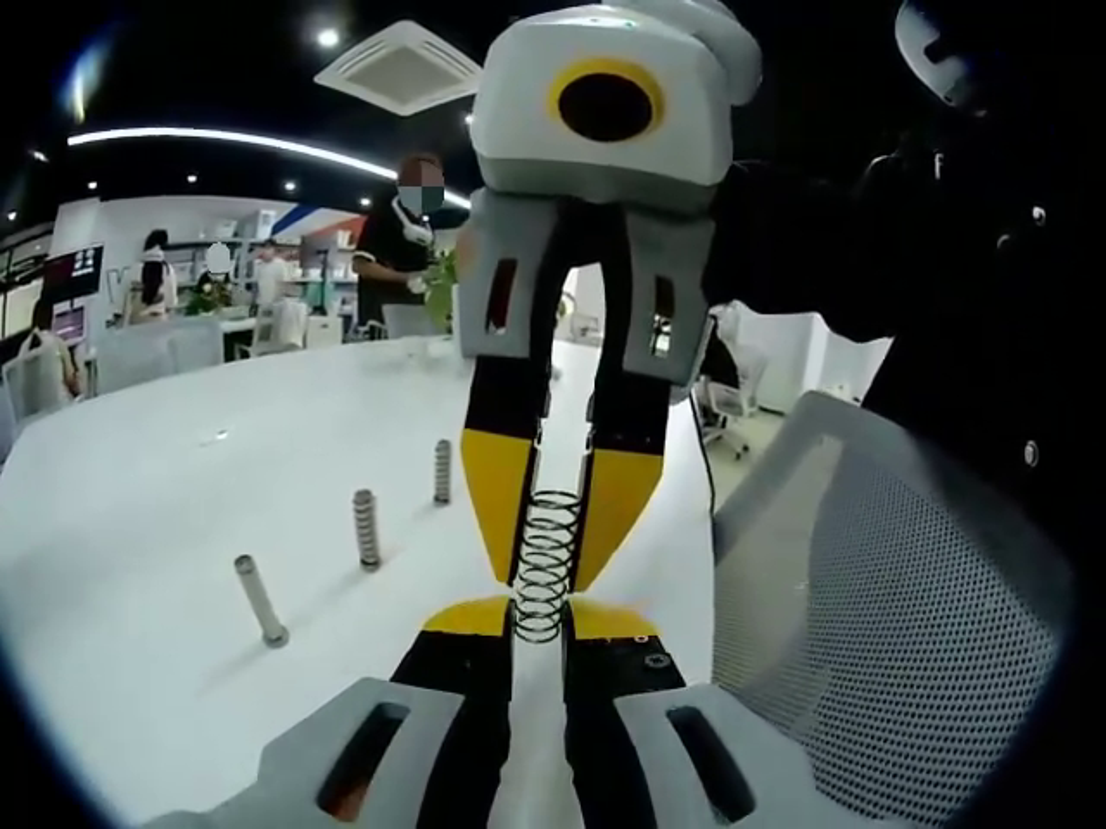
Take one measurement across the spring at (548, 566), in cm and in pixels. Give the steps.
True span ≈ 1.5 cm
Opposite edges: (519, 562), (569, 570)
Span in the image = √((569 − 519)² + (570 − 562)²) = 51 px
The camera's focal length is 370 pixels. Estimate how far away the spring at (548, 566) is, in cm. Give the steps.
Distance from the camera = focal length × true span ÷ span in the image = 370 × 1.5 ÷ 51 = 10.9 cm
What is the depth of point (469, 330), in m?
0.11
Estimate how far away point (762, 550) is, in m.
0.25
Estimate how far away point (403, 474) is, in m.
0.35
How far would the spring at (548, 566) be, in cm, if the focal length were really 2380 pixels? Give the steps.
Distance from the camera = focal length × true span ÷ span in the image = 2380 × 1.5 ÷ 51 = 70.0 cm
